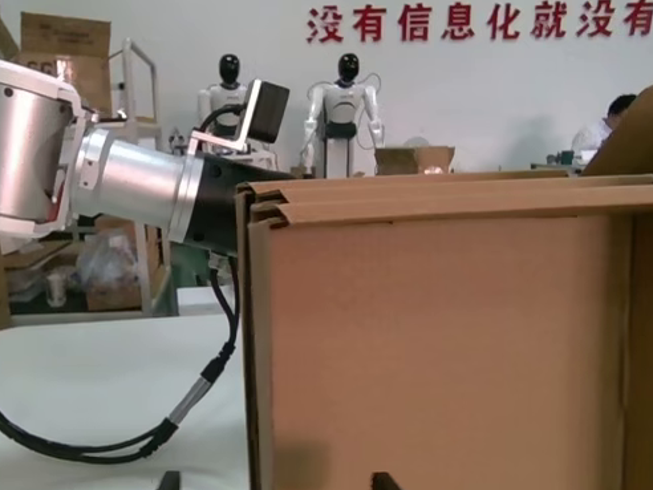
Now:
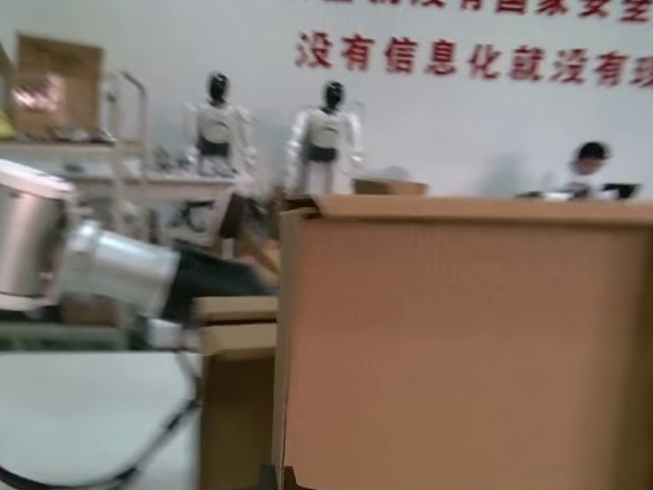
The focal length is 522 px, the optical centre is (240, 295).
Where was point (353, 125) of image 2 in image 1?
[370, 97]
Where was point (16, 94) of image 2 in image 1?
hidden
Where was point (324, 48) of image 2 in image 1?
[335, 22]
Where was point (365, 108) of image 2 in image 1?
[382, 79]
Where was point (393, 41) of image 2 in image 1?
[406, 9]
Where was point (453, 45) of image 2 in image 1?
[469, 7]
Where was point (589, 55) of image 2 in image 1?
[617, 4]
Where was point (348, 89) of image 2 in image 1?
[362, 61]
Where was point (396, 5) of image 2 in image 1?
out of view
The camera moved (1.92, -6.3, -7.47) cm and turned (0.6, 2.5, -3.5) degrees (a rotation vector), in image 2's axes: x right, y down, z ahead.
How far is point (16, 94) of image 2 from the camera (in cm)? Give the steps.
In image 1: hidden, so can't triangulate
Estimated depth ~ 169.9 cm
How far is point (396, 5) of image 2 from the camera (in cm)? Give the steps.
In image 1: out of view, so can't triangulate
Estimated depth ~ 403.6 cm
